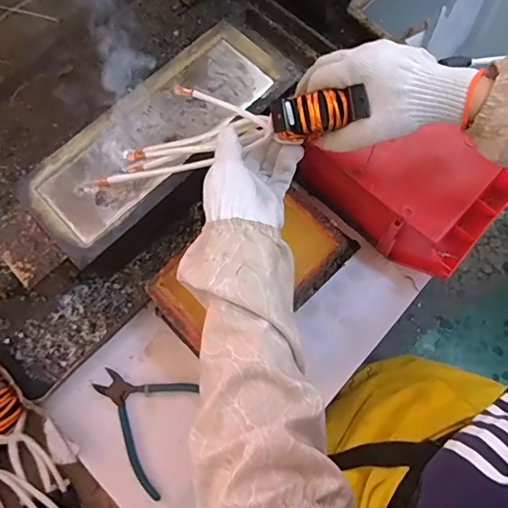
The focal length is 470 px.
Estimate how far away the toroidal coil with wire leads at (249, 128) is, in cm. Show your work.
Edge pixels: (85, 184), (349, 124)
Actual span ≈ 28.1 cm
Apparent span = √((349 - 85)² + (184 - 124)²) = 271 px
Depth = focal length · actual span / apparent span = 470 · 28.1 / 271 = 48.7 cm
